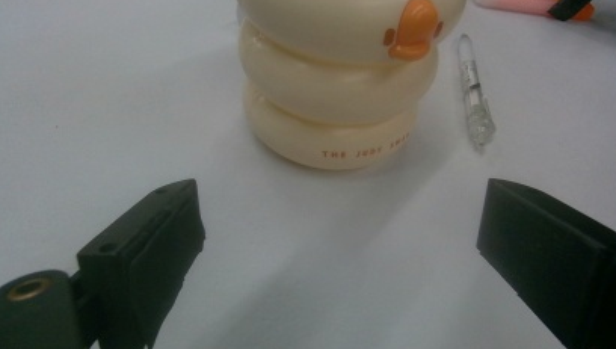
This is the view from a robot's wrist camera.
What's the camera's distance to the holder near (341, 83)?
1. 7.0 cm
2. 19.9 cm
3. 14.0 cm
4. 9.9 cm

3

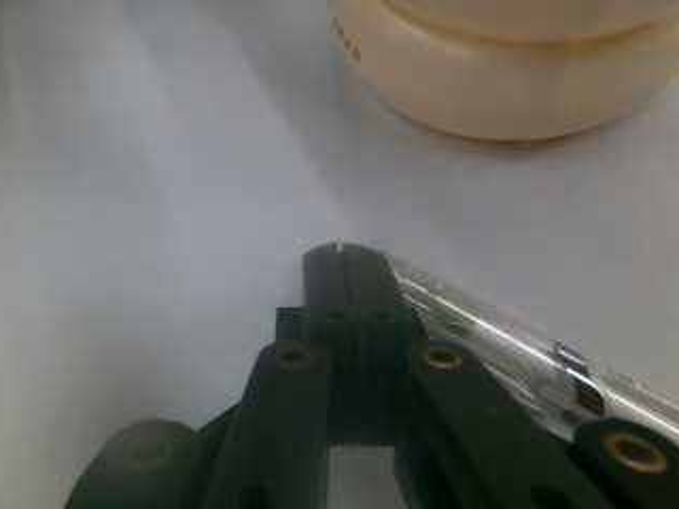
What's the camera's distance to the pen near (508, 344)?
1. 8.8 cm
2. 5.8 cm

1

